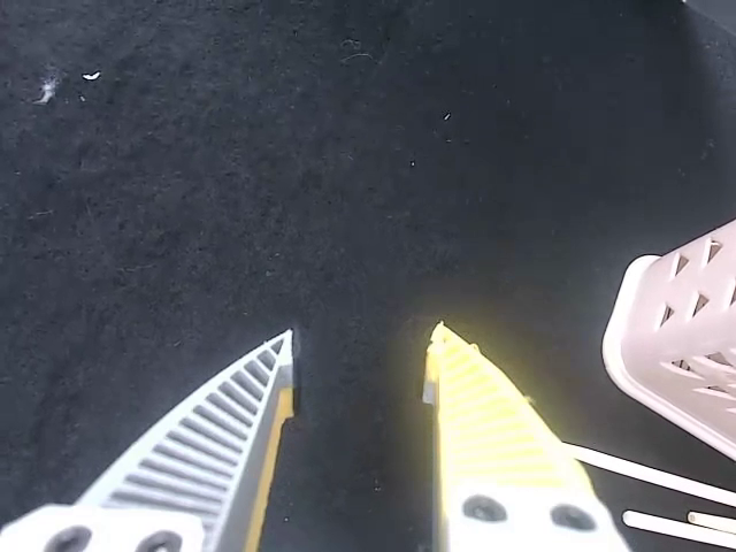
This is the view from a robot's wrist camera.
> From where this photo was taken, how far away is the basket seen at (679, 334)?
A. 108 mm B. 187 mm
B
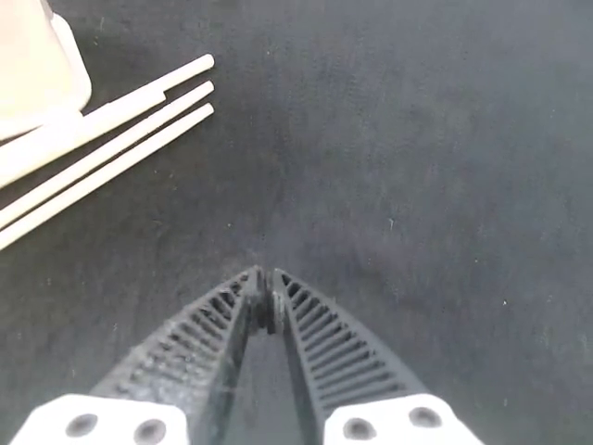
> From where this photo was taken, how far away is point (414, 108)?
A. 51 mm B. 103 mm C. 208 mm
C
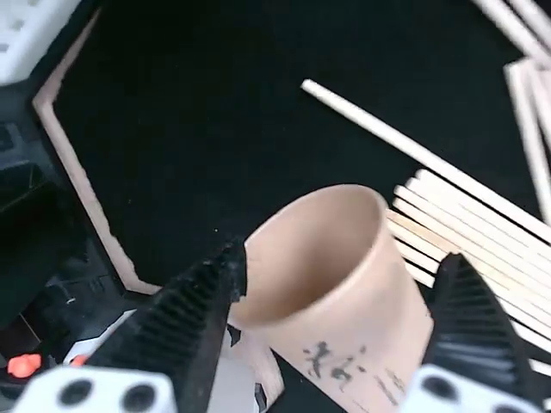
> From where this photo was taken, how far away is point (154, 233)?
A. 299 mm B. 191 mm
B
